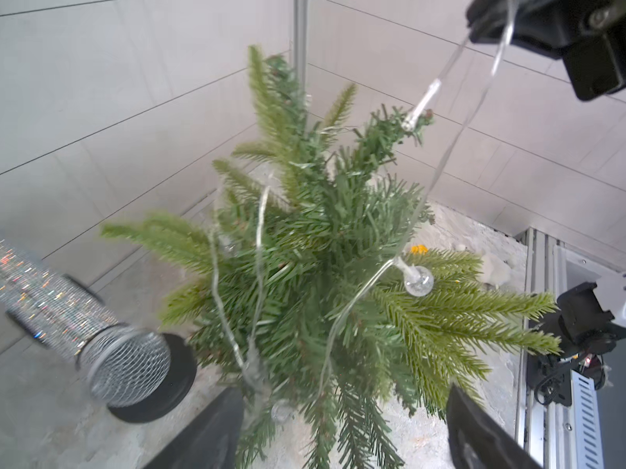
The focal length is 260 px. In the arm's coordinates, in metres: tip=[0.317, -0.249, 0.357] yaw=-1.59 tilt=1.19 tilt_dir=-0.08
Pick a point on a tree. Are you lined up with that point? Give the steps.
Tree: at (409, 341)
Where the gripper would land if lowered vertically: (308, 463)
Error right in the picture ≈ 0.056 m
Error up in the picture ≈ 0.049 m
Picture right, in the arm's axes = (cos(yaw), sin(yaw)) = (cos(-1.59), sin(-1.59)) = (-0.019, -1.000)
Picture up, in the arm's axes = (-sin(yaw), cos(yaw)) = (1.000, -0.019)
Move = error right × picture right + error up × picture up = 0.056 × (-0.019, -1.000) + 0.049 × (1.000, -0.019) = (0.048, -0.057) m
Goal = tip + move = (0.317, -0.249) + (0.048, -0.057) = (0.365, -0.306) m
Length of the move = √(0.048² + (-0.057)²) = 0.075 m
Lined up (within 0.02 m)? 0.075 ≥ 0.02, so no
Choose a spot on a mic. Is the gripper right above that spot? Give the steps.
Mic: at (137, 365)
Where the gripper would land if lowered vertically: (308, 463)
Error right in the picture ≈ -0.133 m
Error up in the picture ≈ 0.038 m
Picture right, in the arm's axes = (cos(yaw), sin(yaw)) = (cos(-1.59), sin(-1.59)) = (-0.019, -1.000)
Picture up, in the arm's axes = (-sin(yaw), cos(yaw)) = (1.000, -0.019)
Move = error right × picture right + error up × picture up = -0.133 × (-0.019, -1.000) + 0.038 × (1.000, -0.019) = (0.041, 0.132) m
Goal = tip + move = (0.317, -0.249) + (0.041, 0.132) = (0.358, -0.117) m
Length of the move = √(0.041² + 0.132²) = 0.138 m
Lined up (within 0.02 m)? 0.138 ≥ 0.02, so no
